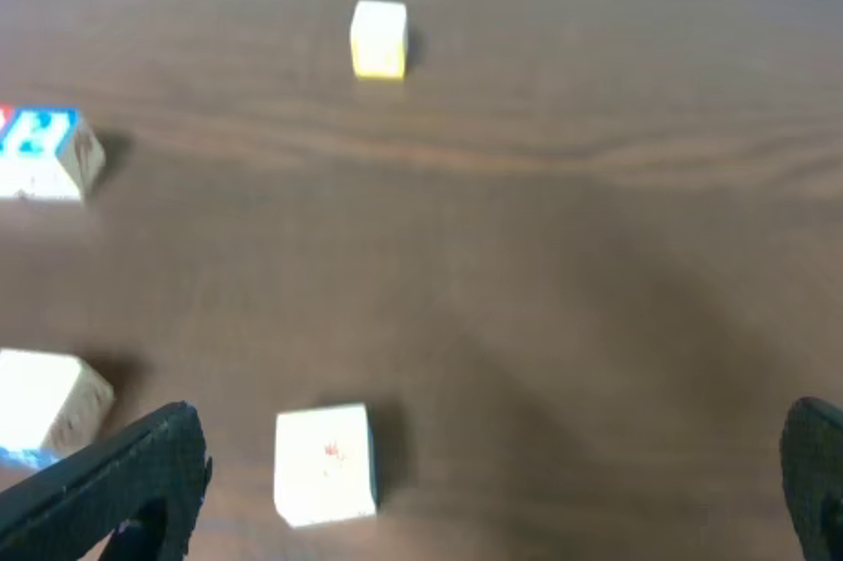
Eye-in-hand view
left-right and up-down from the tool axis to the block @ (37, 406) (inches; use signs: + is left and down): [+5.9, +2.6]
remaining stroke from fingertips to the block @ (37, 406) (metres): 0.082
